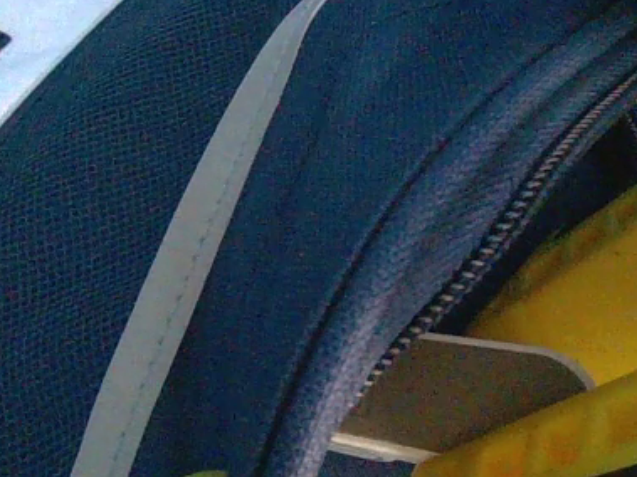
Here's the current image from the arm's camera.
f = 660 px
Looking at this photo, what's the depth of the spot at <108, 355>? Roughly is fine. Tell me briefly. About 14 cm from the camera.
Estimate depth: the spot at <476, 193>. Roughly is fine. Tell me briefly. It's 8 cm away.
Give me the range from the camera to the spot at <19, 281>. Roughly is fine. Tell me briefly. The camera is 15 cm from the spot at <19, 281>.
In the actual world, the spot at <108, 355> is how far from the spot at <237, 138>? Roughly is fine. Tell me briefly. Roughly 6 cm.
